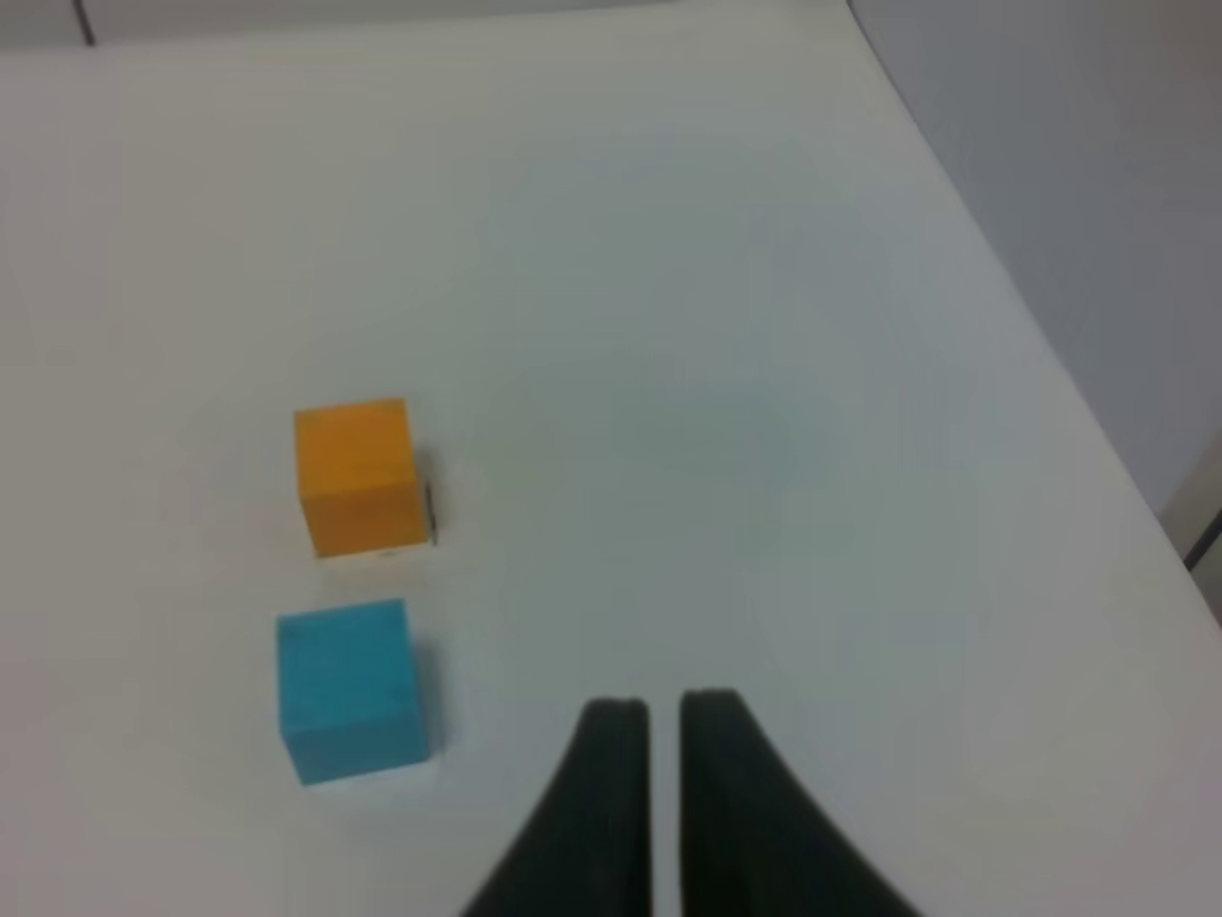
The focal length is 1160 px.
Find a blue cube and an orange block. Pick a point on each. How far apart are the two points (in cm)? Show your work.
Blue cube: at (350, 702), depth ≈ 35.9 cm
Orange block: at (358, 488), depth ≈ 41.0 cm
Difference across the image ≈ 6.5 cm
Depth difference = 41.0 − 35.9 = 5.1 cm
Distance = √(difference across the image² + depth difference²) = √(6.5² + 5.1²) = 8.3 cm
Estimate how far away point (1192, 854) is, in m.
0.377
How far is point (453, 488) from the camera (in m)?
0.462
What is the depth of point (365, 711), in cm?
35.7
